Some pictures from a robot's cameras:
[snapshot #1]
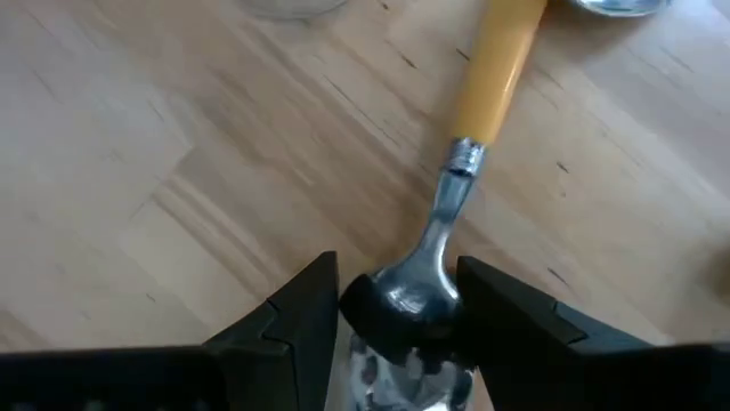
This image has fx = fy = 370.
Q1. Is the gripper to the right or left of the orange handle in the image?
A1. left

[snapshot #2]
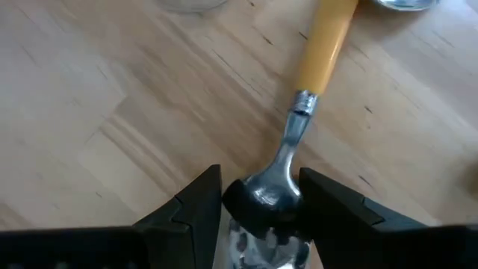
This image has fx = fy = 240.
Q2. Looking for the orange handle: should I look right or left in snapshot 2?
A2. right

